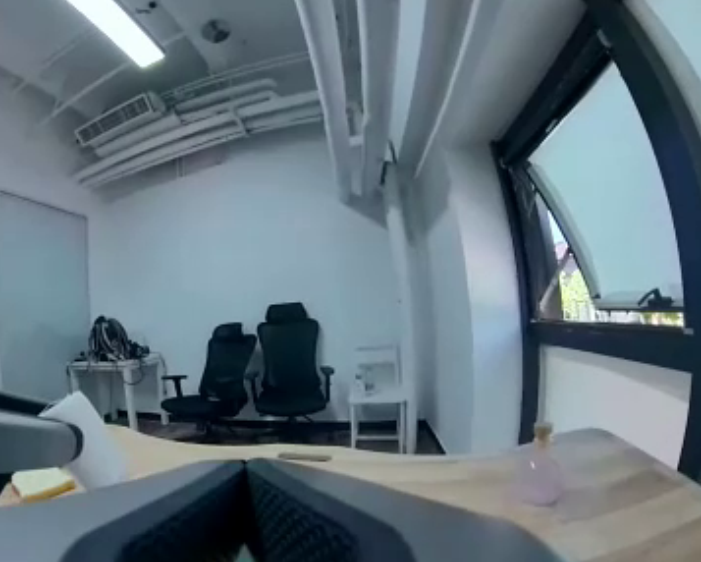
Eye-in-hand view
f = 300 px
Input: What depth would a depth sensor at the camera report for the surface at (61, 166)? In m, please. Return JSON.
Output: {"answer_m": 2.09}
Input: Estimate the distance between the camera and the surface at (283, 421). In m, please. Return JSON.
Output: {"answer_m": 2.48}
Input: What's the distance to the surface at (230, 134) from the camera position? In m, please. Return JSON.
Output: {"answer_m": 2.43}
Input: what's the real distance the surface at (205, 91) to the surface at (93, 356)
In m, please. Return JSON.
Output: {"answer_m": 2.72}
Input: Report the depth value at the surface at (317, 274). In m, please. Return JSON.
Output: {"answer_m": 2.62}
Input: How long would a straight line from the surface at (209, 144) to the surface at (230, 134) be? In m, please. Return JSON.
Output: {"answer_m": 0.24}
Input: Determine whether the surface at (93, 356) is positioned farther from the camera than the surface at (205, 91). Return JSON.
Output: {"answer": false}
